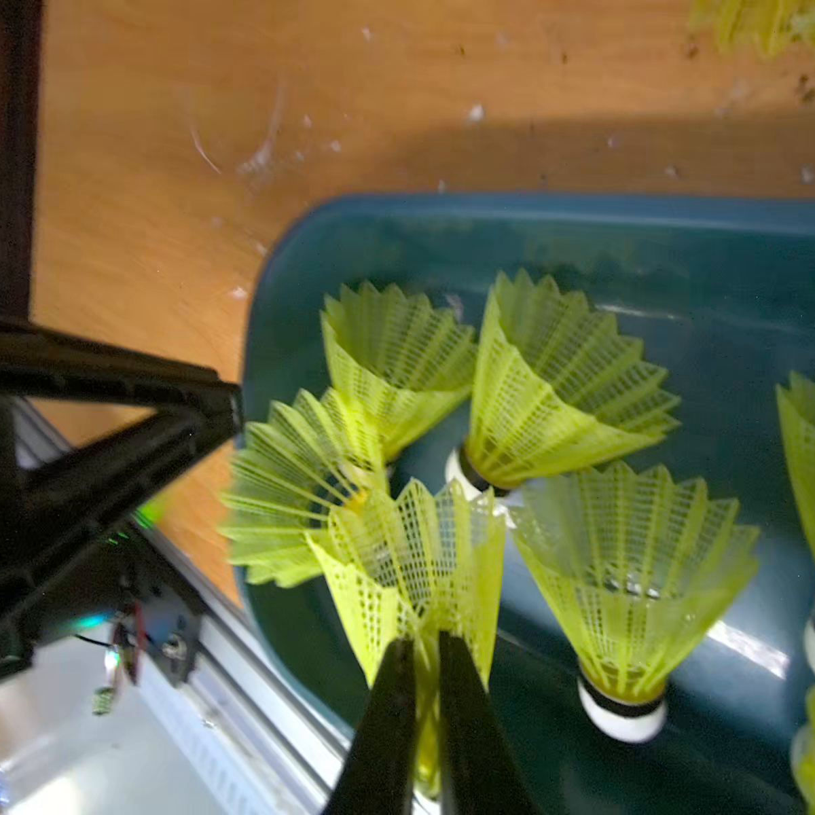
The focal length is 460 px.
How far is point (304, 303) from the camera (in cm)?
16.9
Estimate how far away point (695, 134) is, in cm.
14.4
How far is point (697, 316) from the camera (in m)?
0.144
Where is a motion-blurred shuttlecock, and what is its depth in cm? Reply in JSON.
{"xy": [400, 352], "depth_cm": 16.8}
